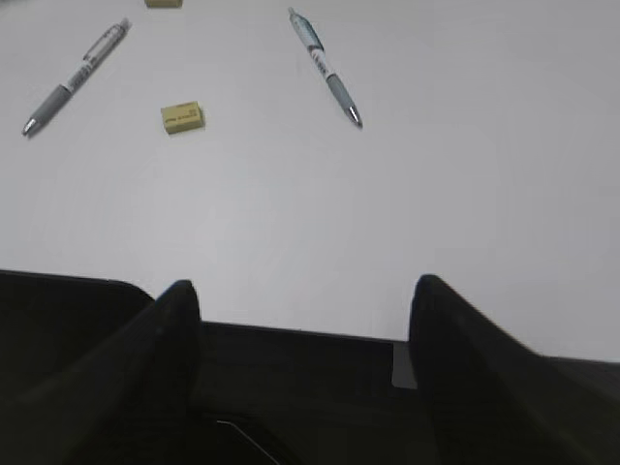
Prompt: How wide should I open the fingers to get around the eraser at (184, 116)? Report lengths in millimetres.
Response: ~22 mm.

Prompt: Give the depth of the eraser at (184, 116) relative to the camera. Report lengths in millimetres.
Response: ~407 mm.

Prompt: Please tell me the depth of the pen at (63, 92) as seen from the camera. Report lengths in millimetres.
Response: ~424 mm.

Prompt: The eraser at (184, 116) — real length? Report lengths in millimetres.
Response: ~33 mm.

